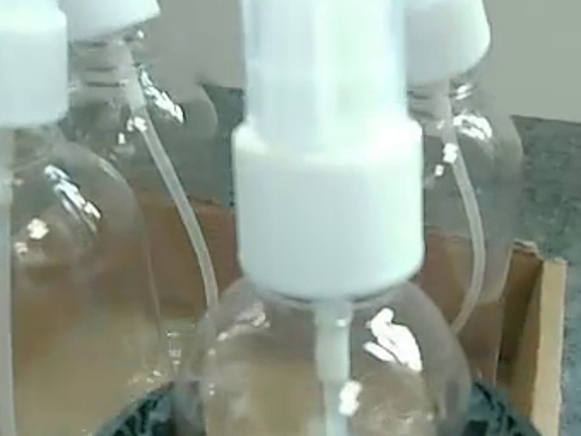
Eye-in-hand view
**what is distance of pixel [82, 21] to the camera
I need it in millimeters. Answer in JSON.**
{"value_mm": 163}

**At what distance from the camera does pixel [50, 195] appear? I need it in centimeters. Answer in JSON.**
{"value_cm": 14.3}

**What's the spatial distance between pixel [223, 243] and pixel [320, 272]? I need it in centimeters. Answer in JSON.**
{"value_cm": 14.4}

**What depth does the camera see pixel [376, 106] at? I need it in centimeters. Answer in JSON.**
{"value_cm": 8.4}

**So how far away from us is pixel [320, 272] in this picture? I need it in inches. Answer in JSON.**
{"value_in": 3.5}

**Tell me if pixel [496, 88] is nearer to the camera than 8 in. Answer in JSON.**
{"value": false}

